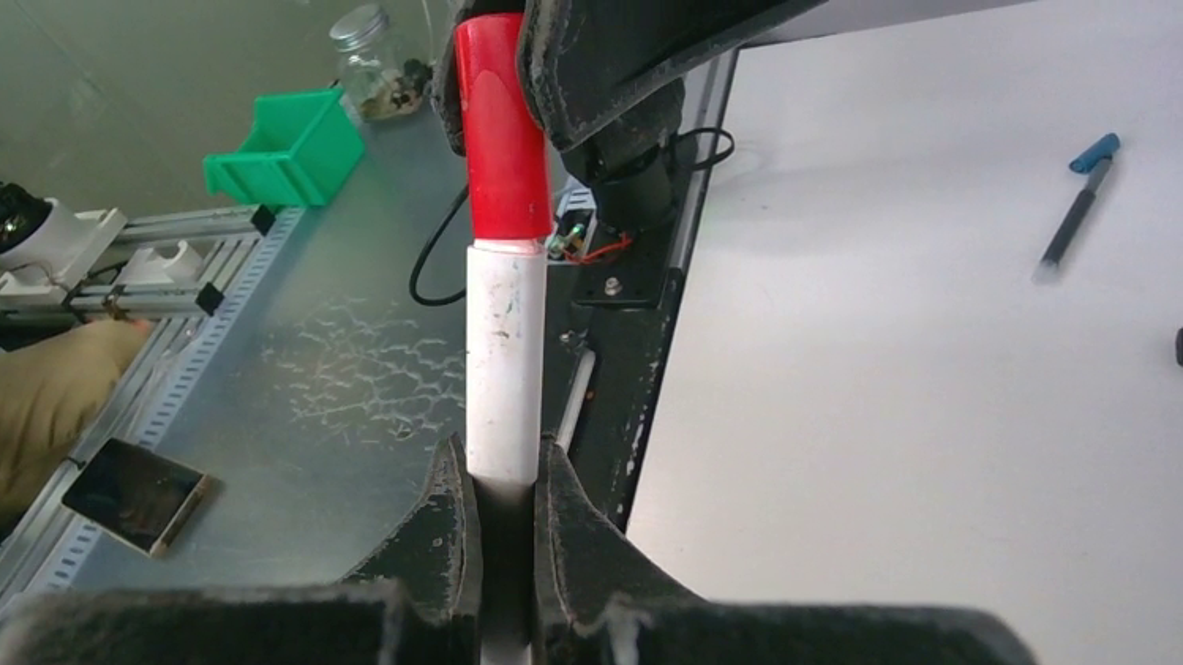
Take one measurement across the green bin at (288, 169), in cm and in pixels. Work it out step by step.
Physical size ≈ 13.6 cm
Opposite edges: (283, 95), (283, 206)
Size in the image = 206 - 95 = 111 px
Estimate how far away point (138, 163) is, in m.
1.458
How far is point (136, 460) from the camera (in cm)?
61.9
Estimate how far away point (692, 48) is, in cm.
11.4
